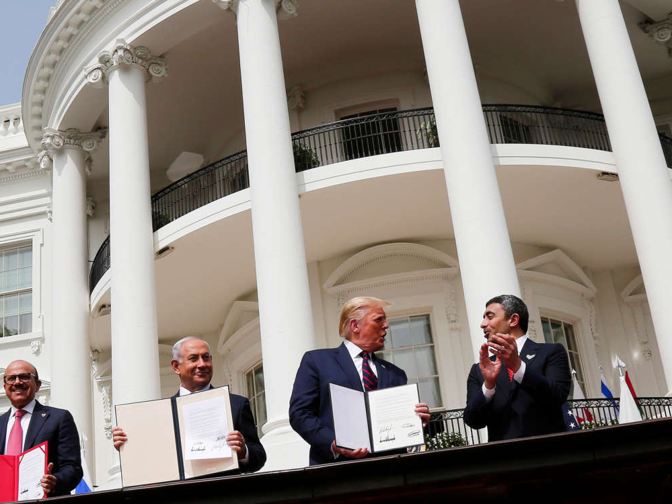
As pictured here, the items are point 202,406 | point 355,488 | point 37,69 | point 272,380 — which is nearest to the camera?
point 355,488

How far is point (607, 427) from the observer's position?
383 cm

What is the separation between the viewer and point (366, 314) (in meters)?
5.19

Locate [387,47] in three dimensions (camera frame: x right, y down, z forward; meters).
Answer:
(0.99, -3.95, 16.57)

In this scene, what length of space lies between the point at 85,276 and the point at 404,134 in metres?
6.49

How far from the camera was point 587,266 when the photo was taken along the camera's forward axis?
17.0 m

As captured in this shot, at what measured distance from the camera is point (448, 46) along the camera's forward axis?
1220 cm

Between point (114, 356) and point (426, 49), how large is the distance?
6411 millimetres

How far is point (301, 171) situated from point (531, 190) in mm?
3837

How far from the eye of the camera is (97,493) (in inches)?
162

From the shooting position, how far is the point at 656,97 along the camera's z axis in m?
17.9

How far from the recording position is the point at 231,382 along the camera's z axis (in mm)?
17035

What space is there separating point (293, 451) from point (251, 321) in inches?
246

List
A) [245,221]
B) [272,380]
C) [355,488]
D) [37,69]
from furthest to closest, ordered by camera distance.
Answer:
[37,69], [245,221], [272,380], [355,488]

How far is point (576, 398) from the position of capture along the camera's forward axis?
1377 cm

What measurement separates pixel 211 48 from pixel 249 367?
6.11 m

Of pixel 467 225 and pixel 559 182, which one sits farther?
pixel 559 182

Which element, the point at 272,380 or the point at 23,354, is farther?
the point at 23,354

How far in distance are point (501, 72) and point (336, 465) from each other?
1427 centimetres

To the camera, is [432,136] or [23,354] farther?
[23,354]

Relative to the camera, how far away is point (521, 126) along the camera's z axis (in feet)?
49.3

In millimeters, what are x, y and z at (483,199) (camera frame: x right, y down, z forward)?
(1945, -689, 11277)

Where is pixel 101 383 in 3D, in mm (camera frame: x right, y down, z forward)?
(-5045, 2834, 18392)
